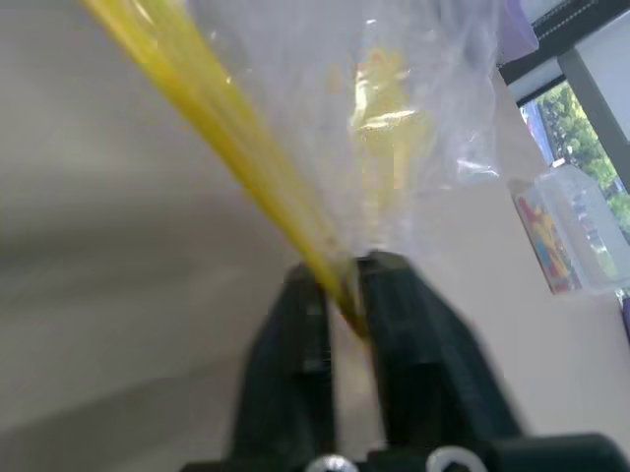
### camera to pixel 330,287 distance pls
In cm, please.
8.1

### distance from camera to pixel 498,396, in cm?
6.1

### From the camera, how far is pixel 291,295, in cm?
7.9

